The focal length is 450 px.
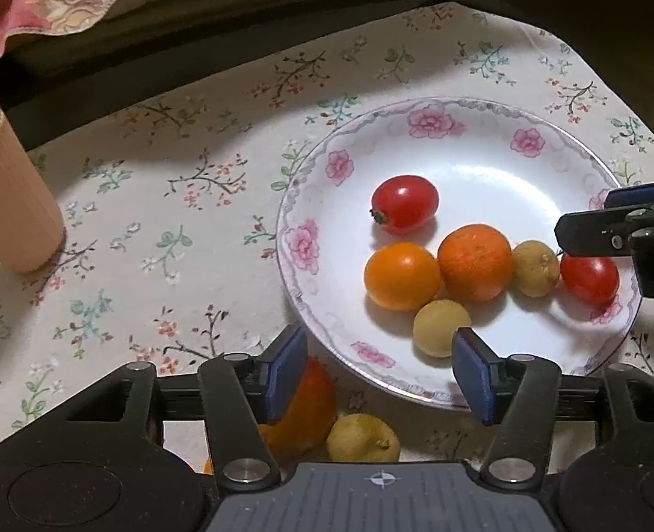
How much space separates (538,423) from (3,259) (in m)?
0.298

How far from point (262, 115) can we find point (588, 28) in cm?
33.7

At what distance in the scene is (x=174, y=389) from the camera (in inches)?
3.99

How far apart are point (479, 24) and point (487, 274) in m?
0.234

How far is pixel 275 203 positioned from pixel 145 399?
0.197 meters

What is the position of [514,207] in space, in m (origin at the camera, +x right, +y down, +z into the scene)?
(0.106, -0.032, 0.238)

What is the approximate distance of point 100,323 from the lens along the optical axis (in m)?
0.234

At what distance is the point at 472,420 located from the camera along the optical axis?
190mm

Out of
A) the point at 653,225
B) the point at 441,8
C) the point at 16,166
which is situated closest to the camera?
the point at 653,225

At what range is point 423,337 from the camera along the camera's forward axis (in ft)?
0.620

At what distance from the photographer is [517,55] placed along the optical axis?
1.058 ft

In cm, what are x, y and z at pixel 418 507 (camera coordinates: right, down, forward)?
(1.1, 3.2, 5.3)

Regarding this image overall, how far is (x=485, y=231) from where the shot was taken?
0.654 ft

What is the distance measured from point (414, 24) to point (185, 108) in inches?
7.43

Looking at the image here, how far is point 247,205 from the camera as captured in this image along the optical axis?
0.270m

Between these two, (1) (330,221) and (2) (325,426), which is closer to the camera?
(2) (325,426)

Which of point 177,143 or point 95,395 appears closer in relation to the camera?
point 95,395

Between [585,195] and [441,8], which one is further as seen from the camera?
[441,8]

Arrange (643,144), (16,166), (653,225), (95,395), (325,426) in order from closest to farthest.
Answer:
(95,395) < (653,225) < (325,426) < (16,166) < (643,144)

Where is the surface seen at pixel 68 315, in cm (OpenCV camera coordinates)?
(-15.6, 3.2, 23.8)

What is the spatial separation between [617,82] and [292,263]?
47.0 centimetres

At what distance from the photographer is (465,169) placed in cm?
25.5

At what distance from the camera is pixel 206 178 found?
0.286 m
